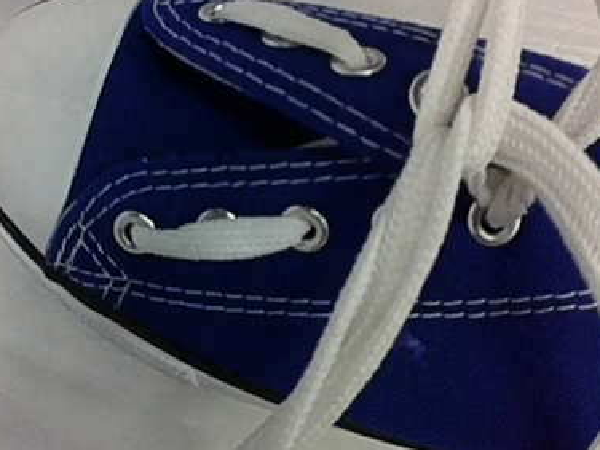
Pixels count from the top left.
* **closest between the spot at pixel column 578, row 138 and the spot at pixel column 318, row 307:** spot at pixel column 578, row 138
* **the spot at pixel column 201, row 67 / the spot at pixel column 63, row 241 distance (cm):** 4.9
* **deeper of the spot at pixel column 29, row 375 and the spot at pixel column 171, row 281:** spot at pixel column 29, row 375
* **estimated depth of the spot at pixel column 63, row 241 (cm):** 10.9
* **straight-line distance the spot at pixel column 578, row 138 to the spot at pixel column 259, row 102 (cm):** 5.7
